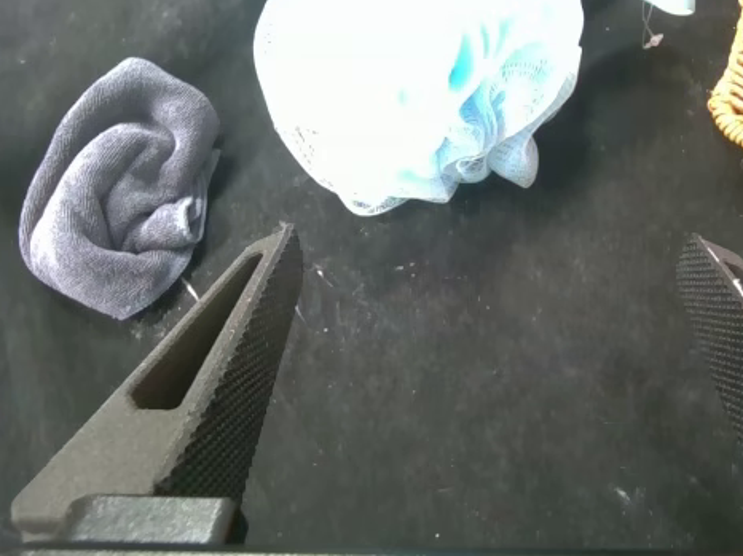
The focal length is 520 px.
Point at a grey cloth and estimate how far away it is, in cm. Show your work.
Position in the image: (115, 198)
Opposite edges: (74, 298), (177, 80)
Size in pixels = √((177 - 74)² + (298 - 80)²) = 241 px
True size ≈ 12.5 cm
Depth = focal length × true size / size in pixels = 520 × 12.5 / 241 = 27.0 cm
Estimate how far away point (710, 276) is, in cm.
10.6
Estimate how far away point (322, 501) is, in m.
0.205
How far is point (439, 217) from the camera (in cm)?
24.5
